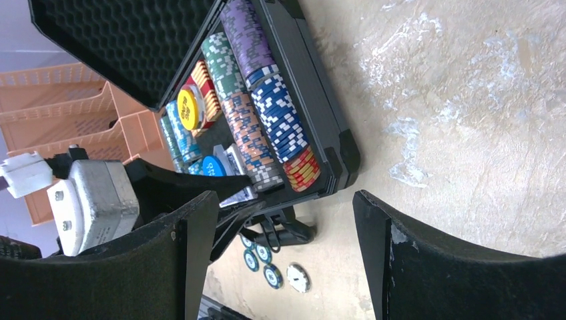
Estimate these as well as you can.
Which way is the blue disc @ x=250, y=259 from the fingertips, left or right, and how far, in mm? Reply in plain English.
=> Lining my fingers up with the blue disc @ x=250, y=259 takes a sideways move of 62 millimeters to the left.
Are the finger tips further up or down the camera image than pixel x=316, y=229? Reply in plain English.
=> In the camera image, the finger tips appear further up.
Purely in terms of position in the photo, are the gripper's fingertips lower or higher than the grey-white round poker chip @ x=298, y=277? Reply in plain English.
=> In the photo, the gripper's fingertips appear higher than the grey-white round poker chip @ x=298, y=277.
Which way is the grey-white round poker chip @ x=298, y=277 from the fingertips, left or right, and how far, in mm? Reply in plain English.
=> Lining my fingers up with the grey-white round poker chip @ x=298, y=277 takes a sideways move of 15 millimeters to the right.
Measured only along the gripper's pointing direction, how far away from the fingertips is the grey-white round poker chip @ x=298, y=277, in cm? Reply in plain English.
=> For the fingertips to be even with the grey-white round poker chip @ x=298, y=277, the arm must advance 4.5 centimeters.
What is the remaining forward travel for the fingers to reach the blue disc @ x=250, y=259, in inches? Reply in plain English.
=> Along the tool axis, the blue disc @ x=250, y=259 sits beyond the tool tip by 3.9 inches.
